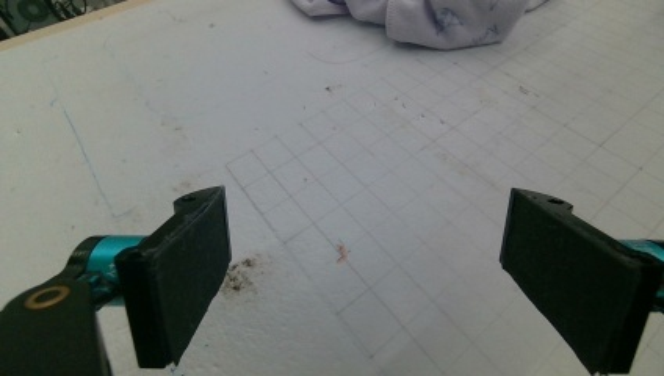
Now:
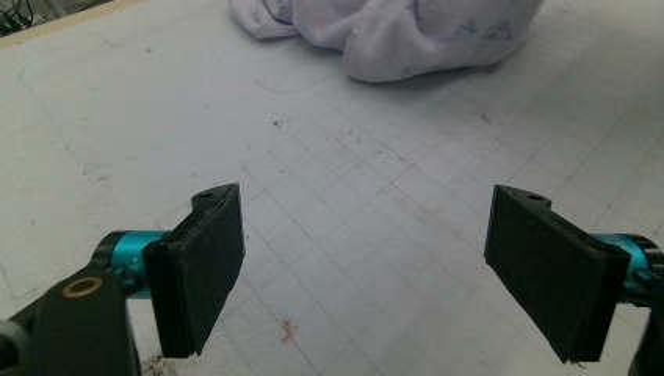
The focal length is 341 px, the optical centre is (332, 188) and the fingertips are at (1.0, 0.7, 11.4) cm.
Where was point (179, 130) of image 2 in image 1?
[242, 92]
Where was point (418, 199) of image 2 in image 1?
[458, 155]
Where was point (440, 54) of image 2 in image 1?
[468, 32]
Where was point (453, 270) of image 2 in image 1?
[489, 213]
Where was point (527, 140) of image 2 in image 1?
[563, 110]
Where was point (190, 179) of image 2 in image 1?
[253, 131]
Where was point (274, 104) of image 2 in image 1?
[326, 72]
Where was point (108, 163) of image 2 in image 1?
[182, 117]
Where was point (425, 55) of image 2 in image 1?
[455, 32]
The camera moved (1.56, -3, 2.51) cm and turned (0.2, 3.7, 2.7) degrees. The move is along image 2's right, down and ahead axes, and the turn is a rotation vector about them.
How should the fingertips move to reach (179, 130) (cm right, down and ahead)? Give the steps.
Same point in image 1: (242, 92)
Lens distortion: small
Corrected for the turn = (242, 92) rotated by (-0.2, -3.7, -2.7) degrees = (214, 96)
Disparity in x = 214 - 179 = 35 px
Pixels from centre = 214 - 332 = -118 px
Depth = (focal length × move right - pixels from centre × move ahead) / disparity = (341 × 1.56 - (-118) × 2.51) / 35 = (531.96 - (-296.18)) / 35 = 828.14 / 35 = 23.7 cm
Right of the camera = (x - centre x) × depth / focal length = (179 - 332) × 23.7 / 341 = -10.6 cm
Down from the camera = (y - centre y) × depth / focal length = (130 - 188) × 23.7 / 341 = -4.0 cm
Offset = (right, down, depth) - fingertips = (-10.6, -4.0, 23.7) - (1.0, 0.7, 11.4) = (-11.6, -4.7, 12.3) cm
Is that point where the fingertips would close? no
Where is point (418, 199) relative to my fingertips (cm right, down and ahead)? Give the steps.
Same point in image 1: (458, 155)
Lens distortion: small
Corrected for the turn = (458, 155) rotated by (-0.2, -3.7, -2.7) degrees = (432, 152)
Disparity in y = 152 - 199 = -47 px
Pixels from centre = 152 - 188 = -36 px
Depth = (focal length × move down - pixels from centre × move ahead) / disparity = (341 × (-3) - (-36) × 2.51) / (-47) = (-1023 - (-90.36)) / (-47) = -932.64 / (-47) = 19.8 cm
Right of the camera = (x - centre x) × depth / focal length = (418 - 332) × 19.8 / 341 = 5.0 cm
Down from the camera = (y - centre y) × depth / focal length = (199 - 188) × 19.8 / 341 = 0.6 cm
Offset = (right, down, depth) - fingertips = (5.0, 0.6, 19.8) - (1.0, 0.7, 11.4) = (4.0, -0.1, 8.4) cm
Is that point where the fingertips would close? no
